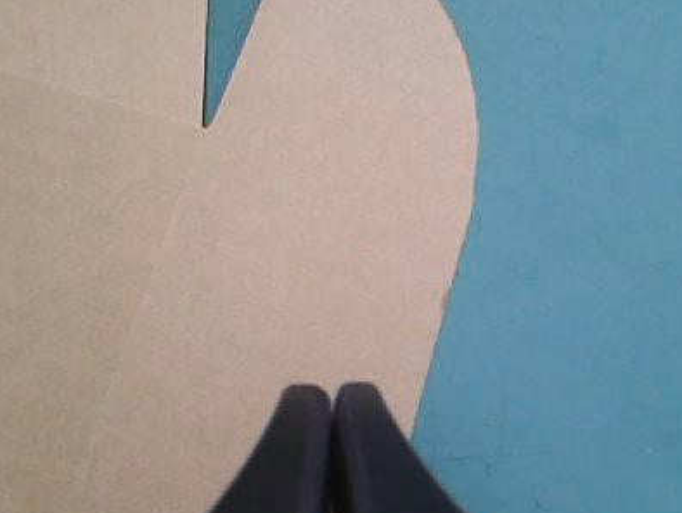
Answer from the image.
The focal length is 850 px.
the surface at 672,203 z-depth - 0.305 metres
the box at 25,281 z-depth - 0.294 metres
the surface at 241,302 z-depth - 0.294 metres
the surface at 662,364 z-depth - 0.292 metres
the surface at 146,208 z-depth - 0.301 metres
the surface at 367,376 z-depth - 0.289 metres
